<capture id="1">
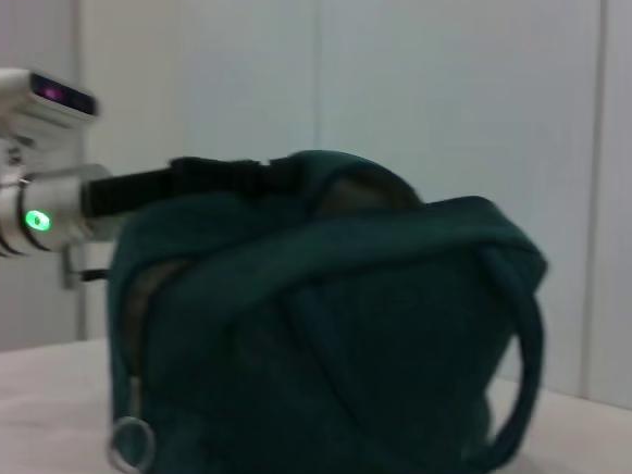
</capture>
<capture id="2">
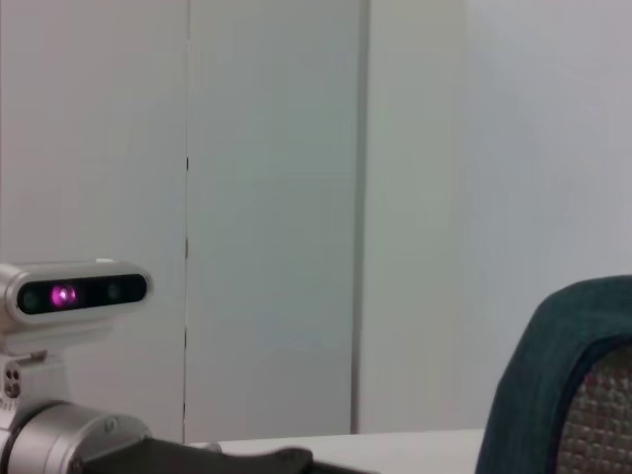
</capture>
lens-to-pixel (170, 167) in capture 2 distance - 110 centimetres
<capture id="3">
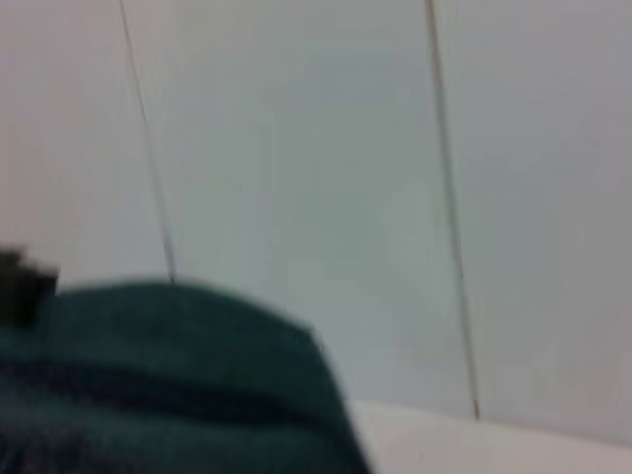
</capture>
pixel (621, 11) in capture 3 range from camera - 34 centimetres
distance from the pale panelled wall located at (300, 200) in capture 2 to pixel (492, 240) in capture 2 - 42 centimetres
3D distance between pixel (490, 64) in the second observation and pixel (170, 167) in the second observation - 55 centimetres
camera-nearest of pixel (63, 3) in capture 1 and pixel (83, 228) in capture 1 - pixel (83, 228) in capture 1
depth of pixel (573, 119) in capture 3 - 37 centimetres
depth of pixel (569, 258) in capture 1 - 58 centimetres
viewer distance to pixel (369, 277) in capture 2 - 112 centimetres
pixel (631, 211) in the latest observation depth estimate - 37 centimetres
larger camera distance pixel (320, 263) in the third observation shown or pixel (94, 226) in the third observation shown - pixel (94, 226) in the third observation shown
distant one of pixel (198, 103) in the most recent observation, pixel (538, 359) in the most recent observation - pixel (198, 103) in the most recent observation
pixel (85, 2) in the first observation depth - 121 centimetres
